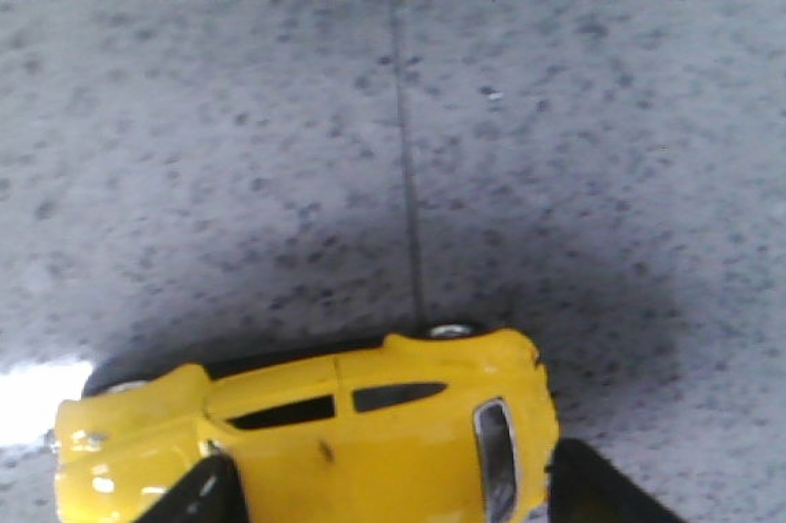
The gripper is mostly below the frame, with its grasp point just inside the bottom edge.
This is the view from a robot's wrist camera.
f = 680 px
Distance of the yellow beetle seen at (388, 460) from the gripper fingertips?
~0.9 centimeters.
